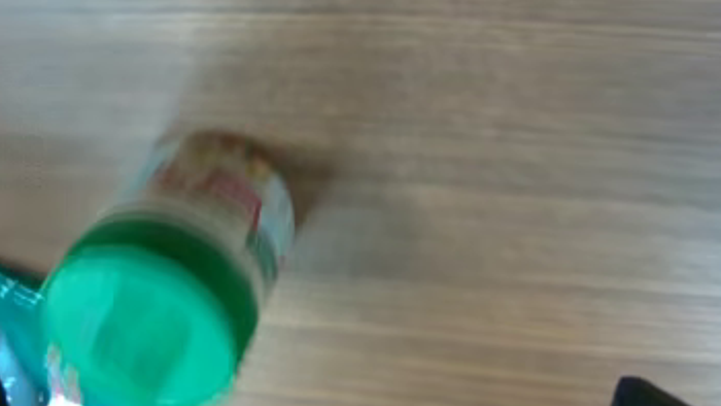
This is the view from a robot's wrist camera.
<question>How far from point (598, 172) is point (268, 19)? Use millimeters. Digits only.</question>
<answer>128</answer>
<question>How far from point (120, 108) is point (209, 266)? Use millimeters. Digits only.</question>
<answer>95</answer>
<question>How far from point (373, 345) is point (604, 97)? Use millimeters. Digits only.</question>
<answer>142</answer>
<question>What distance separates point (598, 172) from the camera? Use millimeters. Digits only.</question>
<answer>244</answer>
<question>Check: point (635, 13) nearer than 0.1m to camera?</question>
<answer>nope</answer>
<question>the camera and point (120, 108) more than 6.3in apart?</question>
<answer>yep</answer>
